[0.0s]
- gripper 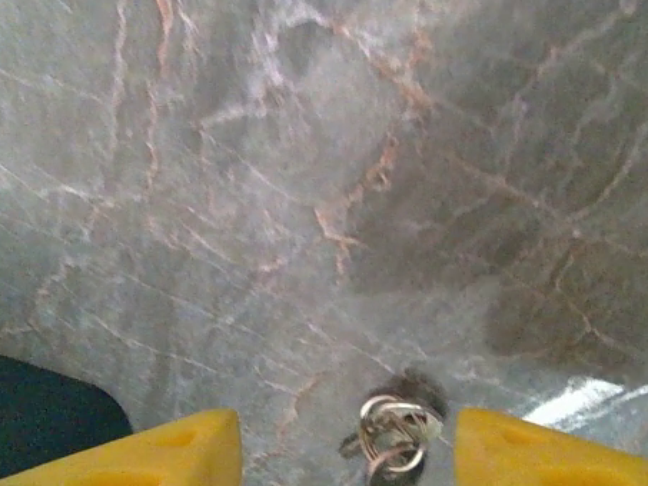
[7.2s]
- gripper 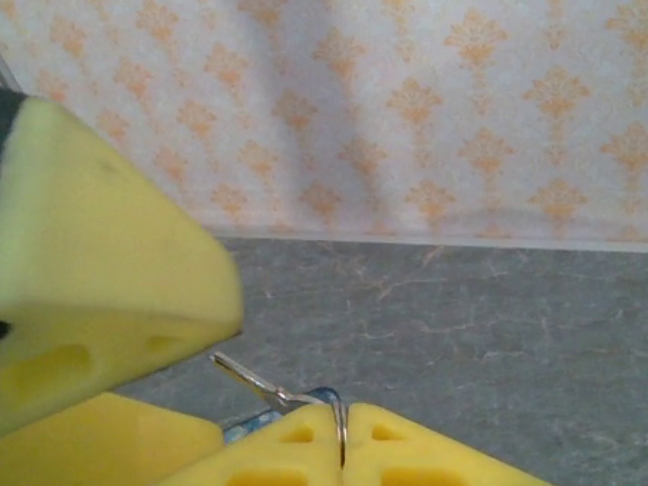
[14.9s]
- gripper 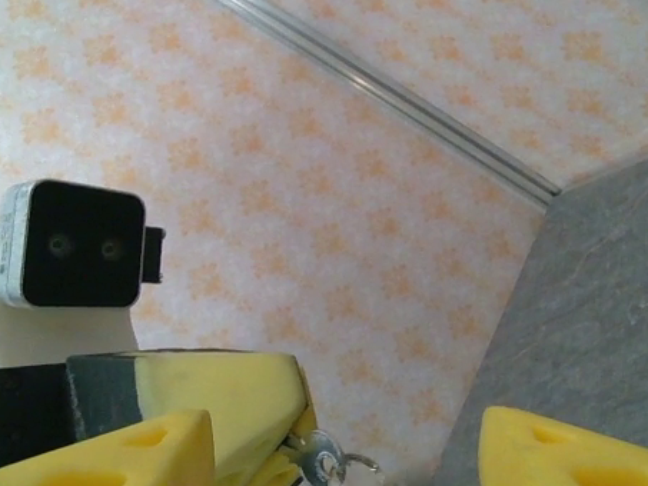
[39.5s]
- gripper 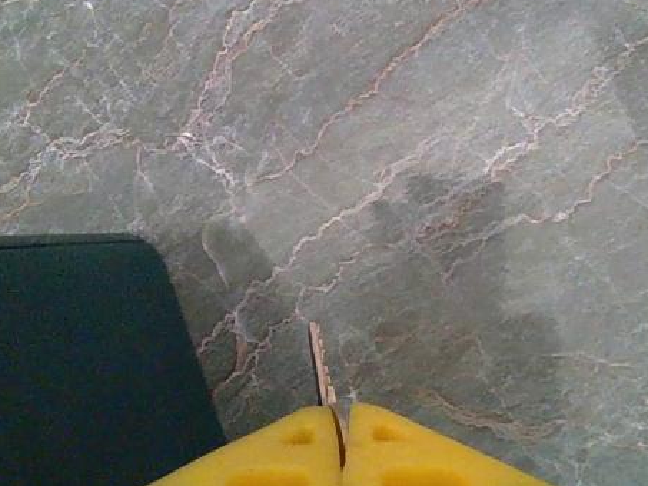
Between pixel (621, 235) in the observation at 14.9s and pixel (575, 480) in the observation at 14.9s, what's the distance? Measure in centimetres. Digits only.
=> 66.8
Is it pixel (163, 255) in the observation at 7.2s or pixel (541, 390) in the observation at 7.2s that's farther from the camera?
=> pixel (541, 390) in the observation at 7.2s
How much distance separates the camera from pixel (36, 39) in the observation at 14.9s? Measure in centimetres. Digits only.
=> 81.0
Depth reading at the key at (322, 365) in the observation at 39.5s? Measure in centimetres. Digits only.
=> 12.6
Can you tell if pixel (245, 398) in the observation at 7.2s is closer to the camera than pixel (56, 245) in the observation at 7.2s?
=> nope
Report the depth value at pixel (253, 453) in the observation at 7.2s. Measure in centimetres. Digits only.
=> 7.6
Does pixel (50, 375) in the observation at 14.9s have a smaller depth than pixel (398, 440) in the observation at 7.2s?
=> nope
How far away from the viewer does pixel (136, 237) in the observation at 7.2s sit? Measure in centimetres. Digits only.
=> 7.2
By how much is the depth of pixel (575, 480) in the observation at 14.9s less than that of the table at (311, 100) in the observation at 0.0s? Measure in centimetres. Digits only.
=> 2.7
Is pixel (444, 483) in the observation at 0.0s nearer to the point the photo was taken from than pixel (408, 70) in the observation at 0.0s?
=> nope
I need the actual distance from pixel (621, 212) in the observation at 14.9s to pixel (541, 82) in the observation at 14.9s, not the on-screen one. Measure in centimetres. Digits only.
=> 19.7
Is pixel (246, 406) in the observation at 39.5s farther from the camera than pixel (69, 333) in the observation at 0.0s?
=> nope
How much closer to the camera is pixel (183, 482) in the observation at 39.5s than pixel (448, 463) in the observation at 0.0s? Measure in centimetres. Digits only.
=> 4.8
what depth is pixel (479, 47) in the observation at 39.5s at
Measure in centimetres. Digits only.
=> 11.9
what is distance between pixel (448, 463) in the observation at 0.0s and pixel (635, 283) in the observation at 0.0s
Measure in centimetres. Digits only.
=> 5.6
